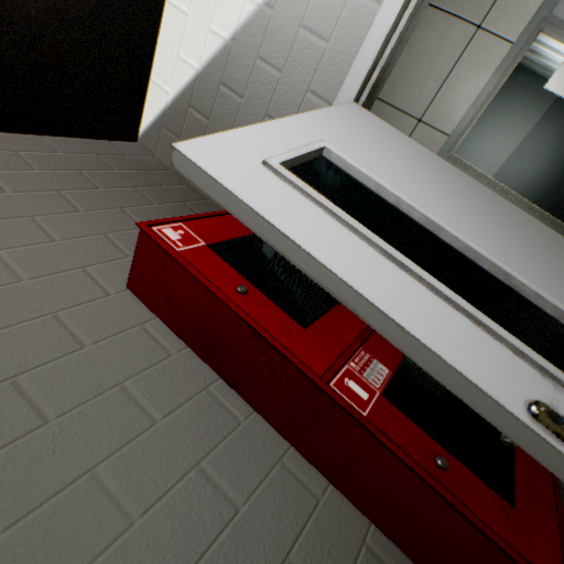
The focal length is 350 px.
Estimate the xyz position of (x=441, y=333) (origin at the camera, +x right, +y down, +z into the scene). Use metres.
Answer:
(0.36, 0.12, 0.77)

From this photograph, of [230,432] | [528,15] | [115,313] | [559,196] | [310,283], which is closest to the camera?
[230,432]

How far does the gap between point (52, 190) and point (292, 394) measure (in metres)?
1.43

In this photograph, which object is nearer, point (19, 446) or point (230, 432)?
point (19, 446)

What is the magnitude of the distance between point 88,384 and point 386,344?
100 cm

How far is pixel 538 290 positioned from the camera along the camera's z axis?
99 cm

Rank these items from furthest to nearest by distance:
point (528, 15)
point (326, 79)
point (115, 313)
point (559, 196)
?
point (559, 196), point (528, 15), point (326, 79), point (115, 313)

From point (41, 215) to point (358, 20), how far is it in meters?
1.55

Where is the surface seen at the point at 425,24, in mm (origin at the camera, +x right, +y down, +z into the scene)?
(1634, -2891, 4188)

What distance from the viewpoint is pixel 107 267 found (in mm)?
1415

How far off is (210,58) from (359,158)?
49.3 inches

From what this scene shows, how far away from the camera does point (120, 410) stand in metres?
0.99

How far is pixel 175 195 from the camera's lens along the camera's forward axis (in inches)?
83.7

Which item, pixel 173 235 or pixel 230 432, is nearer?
pixel 230 432

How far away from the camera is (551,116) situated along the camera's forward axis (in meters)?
6.60

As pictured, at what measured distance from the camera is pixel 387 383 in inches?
44.4

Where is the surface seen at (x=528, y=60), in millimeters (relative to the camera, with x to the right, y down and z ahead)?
(4111, -3673, 6064)

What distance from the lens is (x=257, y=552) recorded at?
33.1 inches

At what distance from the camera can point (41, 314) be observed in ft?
3.69

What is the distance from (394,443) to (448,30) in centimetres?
476

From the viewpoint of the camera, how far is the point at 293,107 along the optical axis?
1.82 m

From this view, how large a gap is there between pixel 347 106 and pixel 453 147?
339 centimetres

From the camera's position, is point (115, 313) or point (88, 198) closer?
point (115, 313)
